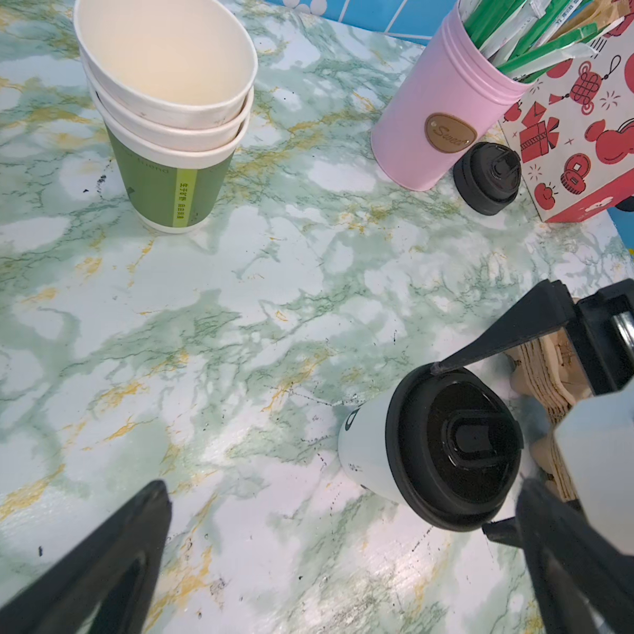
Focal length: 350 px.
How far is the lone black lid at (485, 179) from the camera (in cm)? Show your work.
Actual size ≈ 9.5 cm
Edges: (464, 201), (514, 152)
Apparent size = √((514 − 464)² + (201 − 152)²) = 70 px
Distance from the camera = focal length × actual size ÷ apparent size = 350 × 9.5 ÷ 70 = 47.5 cm
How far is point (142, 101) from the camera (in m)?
0.173
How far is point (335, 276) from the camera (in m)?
0.353
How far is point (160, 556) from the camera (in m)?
0.093
